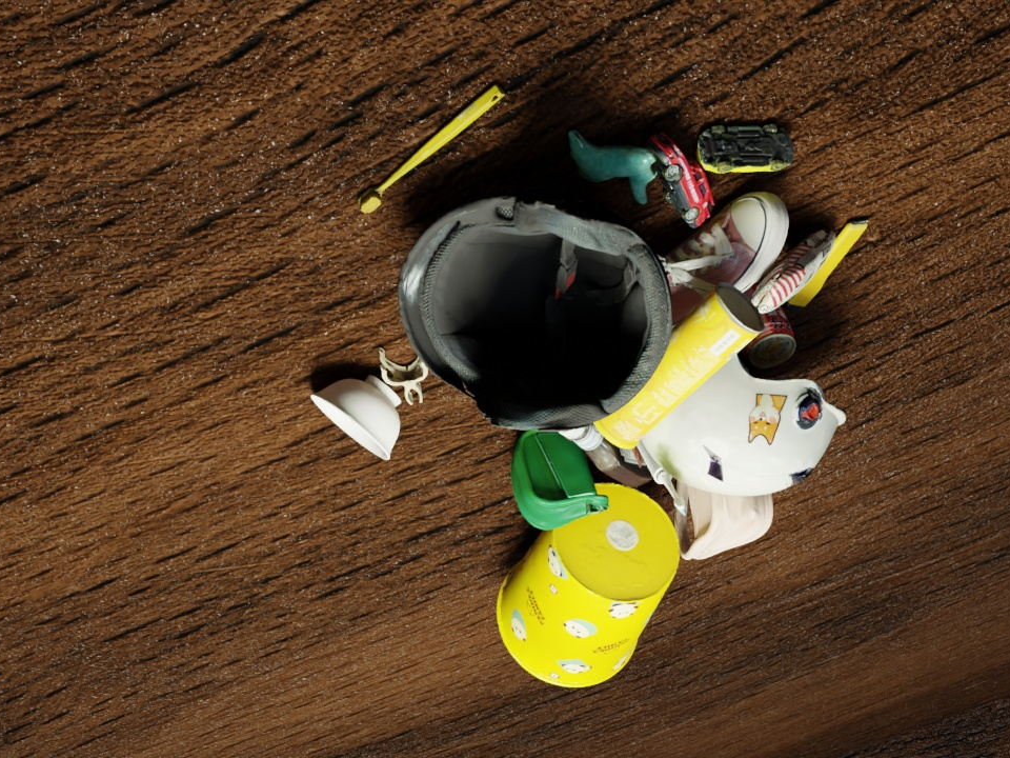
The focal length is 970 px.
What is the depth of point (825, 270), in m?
1.190
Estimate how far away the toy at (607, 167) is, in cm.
98.8
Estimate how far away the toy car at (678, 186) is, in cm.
101.9
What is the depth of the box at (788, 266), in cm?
111.5
